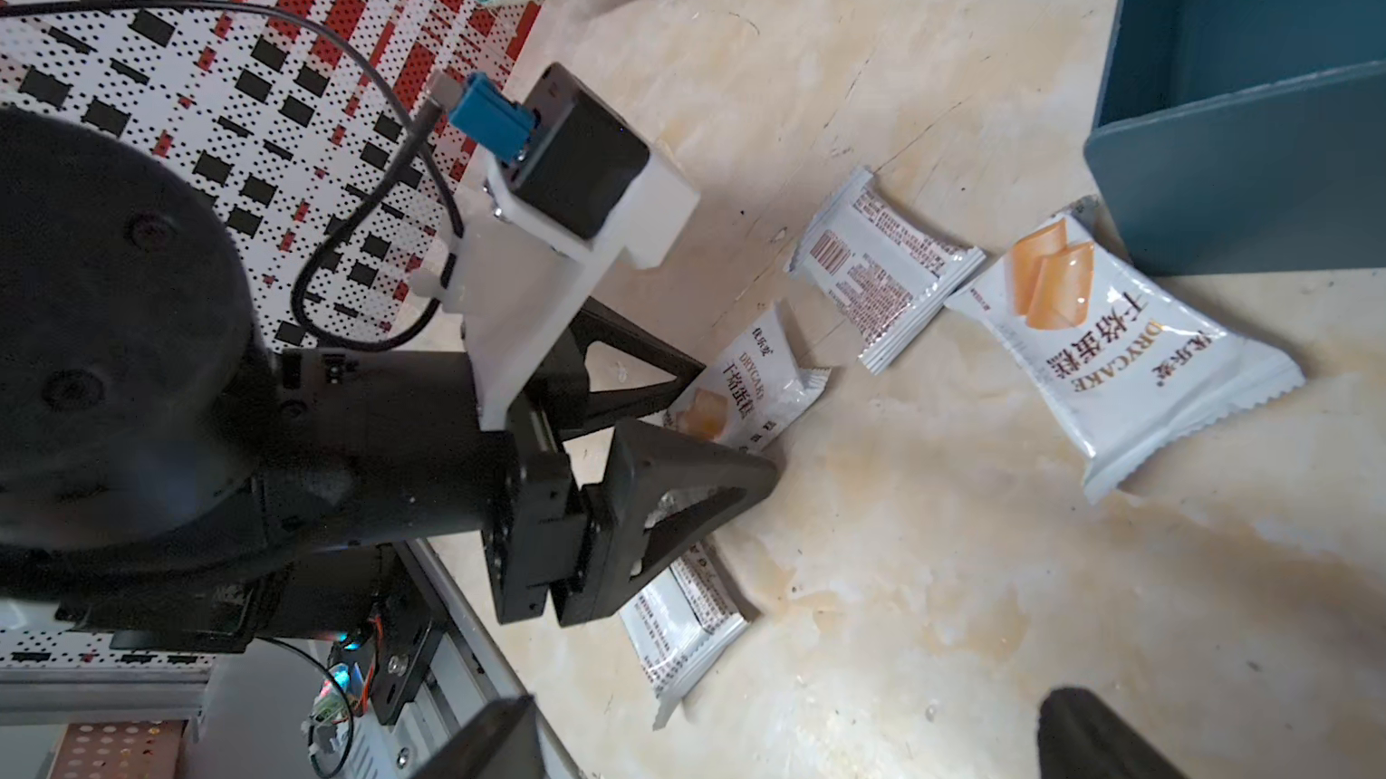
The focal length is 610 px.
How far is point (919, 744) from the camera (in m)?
0.18
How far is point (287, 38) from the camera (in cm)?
56.3
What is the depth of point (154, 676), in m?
0.58
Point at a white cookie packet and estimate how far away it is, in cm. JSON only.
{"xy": [1140, 372], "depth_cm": 16.3}
